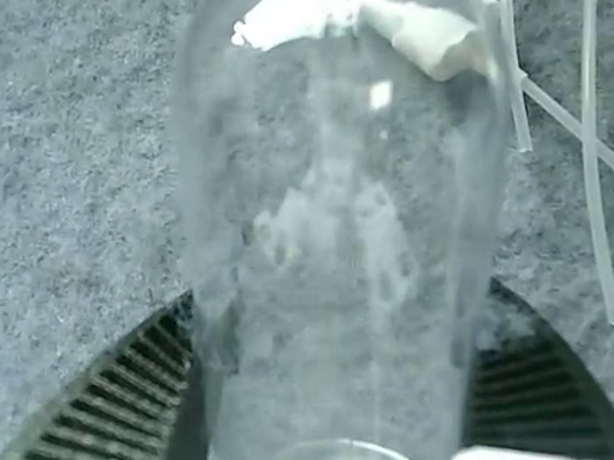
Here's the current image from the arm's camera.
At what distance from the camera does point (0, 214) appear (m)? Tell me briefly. Looking through the camera, point (0, 214) is about 0.21 m away.
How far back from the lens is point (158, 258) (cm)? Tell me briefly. The distance between the lens and point (158, 258) is 19 cm.
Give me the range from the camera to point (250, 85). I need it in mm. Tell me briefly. From where the picture was taken, point (250, 85) is about 183 mm away.
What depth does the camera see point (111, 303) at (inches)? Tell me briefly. Point (111, 303) lies at roughly 7 in from the camera.
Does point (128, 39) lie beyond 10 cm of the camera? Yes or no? yes
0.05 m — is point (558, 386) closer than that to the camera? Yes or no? no
